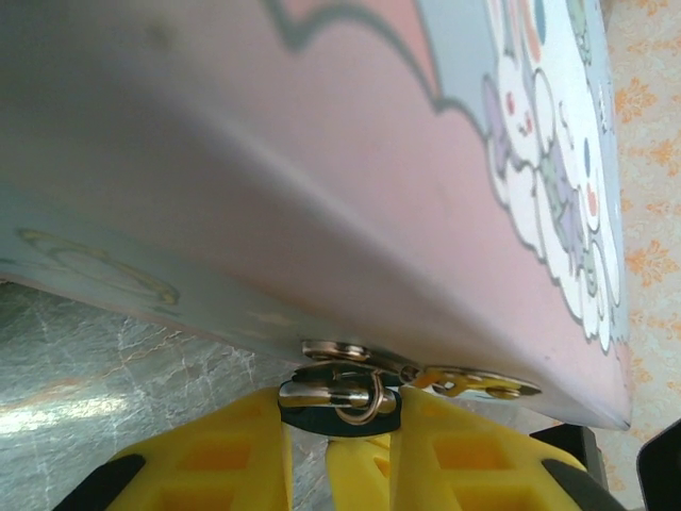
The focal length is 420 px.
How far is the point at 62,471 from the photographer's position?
0.375 feet

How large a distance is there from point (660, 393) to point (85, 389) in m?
0.63

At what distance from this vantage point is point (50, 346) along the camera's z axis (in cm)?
10.6

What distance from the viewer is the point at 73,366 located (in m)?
0.11

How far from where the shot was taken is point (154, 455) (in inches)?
2.53

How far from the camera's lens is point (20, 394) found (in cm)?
10.3

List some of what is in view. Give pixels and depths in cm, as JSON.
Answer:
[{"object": "padlock", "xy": [319, 418], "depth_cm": 7.9}]

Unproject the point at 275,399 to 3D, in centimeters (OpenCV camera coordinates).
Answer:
(-1.2, 2.9, 8.4)

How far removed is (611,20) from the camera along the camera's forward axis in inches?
23.08

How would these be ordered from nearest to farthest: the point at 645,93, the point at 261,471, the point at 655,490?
the point at 261,471 < the point at 655,490 < the point at 645,93

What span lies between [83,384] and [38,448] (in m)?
0.02

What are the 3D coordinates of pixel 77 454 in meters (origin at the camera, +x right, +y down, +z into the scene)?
(-0.073, 0.056, 0.117)

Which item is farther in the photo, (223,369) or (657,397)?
(657,397)

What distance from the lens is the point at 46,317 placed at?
10.4 centimetres

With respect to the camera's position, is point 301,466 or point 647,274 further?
point 647,274

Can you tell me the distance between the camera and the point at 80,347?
0.11 meters

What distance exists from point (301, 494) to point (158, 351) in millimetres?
120

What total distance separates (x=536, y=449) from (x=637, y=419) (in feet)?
1.97
